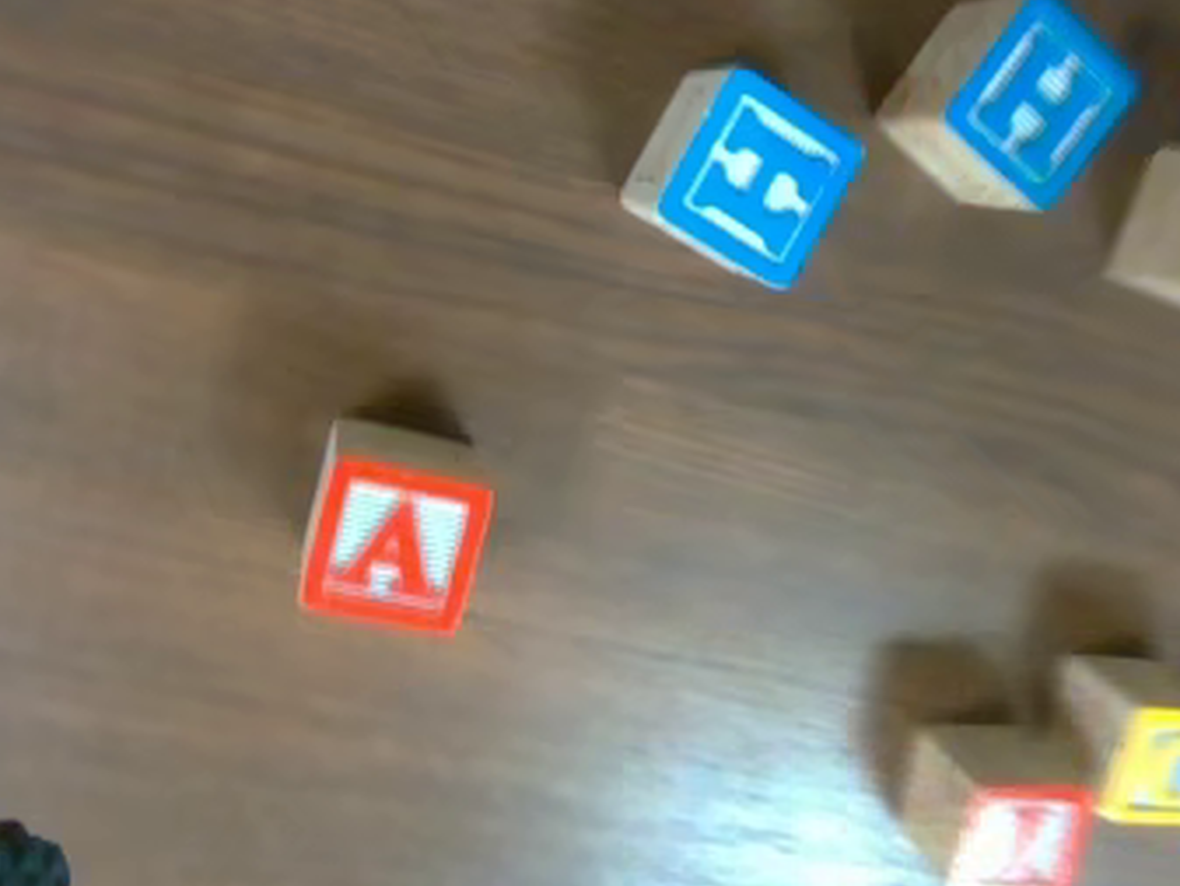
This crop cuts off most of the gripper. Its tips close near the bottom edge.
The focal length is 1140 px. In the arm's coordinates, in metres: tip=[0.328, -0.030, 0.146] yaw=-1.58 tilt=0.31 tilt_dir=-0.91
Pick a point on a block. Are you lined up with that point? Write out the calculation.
Block: at (397, 534)
Spot straight below the gripper: (458, 492)
Gap right in the image ≈ -0.011 m
Gap up in the image ≈ -0.008 m
Image right, in the arm's axes = (cos(yaw), sin(yaw)) = (cos(-1.58), sin(-1.58)) = (-0.009, -1.000)
Image up, in the arm's axes = (-sin(yaw), cos(yaw)) = (1.000, -0.009)
Move = gap right × image right + gap up × image up = -0.011 × (-0.009, -1.000) + (-0.008) × (1.000, -0.009) = (-0.008, 0.011) m
New position = tip + move = (0.328, -0.030) + (-0.008, 0.011) = (0.320, -0.019) m
Length of the move = √((-0.008)² + 0.011²) = 0.014 m
Lined up (within 0.02 m)? 0.014 < 0.02, so yes
